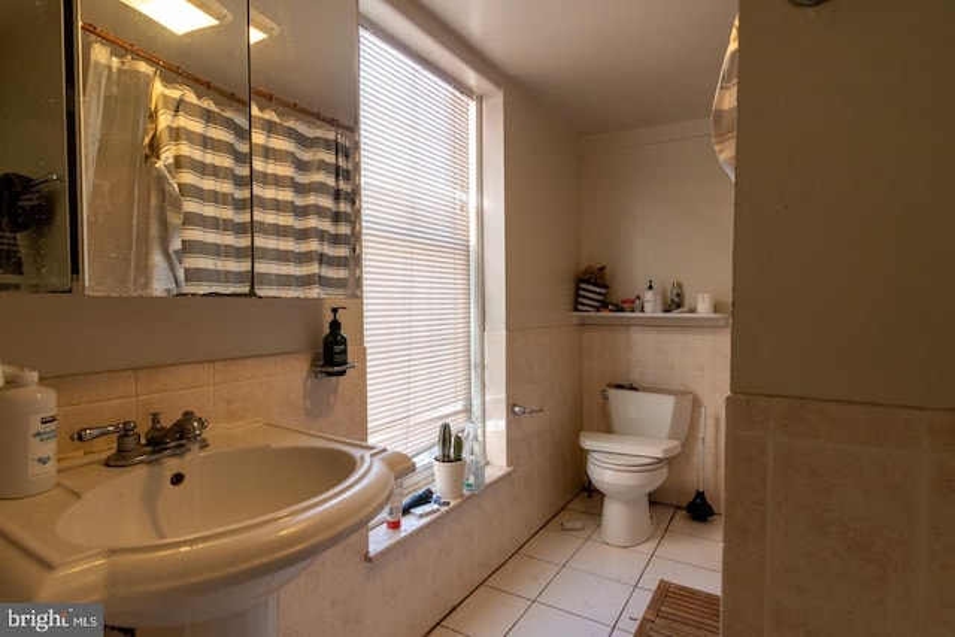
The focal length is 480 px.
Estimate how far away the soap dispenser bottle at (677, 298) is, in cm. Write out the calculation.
Edges: (677, 280), (674, 311)
True size ≈ 19.1 cm
Apparent size = sqrt((677 - 674)^2 + (311 - 280)^2) = 31 px
Depth = focal length * true size / apparent size = 480 * 19.1 / 31 = 295.7 cm
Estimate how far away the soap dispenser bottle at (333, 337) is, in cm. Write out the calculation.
Edges: (335, 306), (335, 368)
True size ≈ 17.9 cm
Apparent size = 368 - 306 = 62 px
Depth = focal length * true size / apparent size = 480 * 17.9 / 62 = 138.6 cm
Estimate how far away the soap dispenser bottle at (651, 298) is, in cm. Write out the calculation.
Edges: (651, 279), (651, 313)
True size ≈ 21.0 cm
Apparent size = 313 - 279 = 34 px
Depth = focal length * true size / apparent size = 480 * 21.0 / 34 = 296.5 cm
